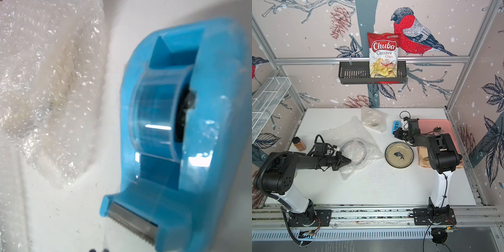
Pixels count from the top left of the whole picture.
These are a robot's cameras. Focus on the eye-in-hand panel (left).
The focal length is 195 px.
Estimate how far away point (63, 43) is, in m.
0.163
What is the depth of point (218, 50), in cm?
7.3
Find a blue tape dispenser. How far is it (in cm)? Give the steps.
Pixel: (197, 128)
Endpoints: (156, 251), (205, 20)
Apparent size = √((205 - 156)² + (251 - 20)²) = 236 px
Actual size ≈ 9.0 cm
Distance = focal length × actual size / apparent size = 195 × 9.0 / 236 = 7.4 cm
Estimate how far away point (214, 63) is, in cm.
7.3
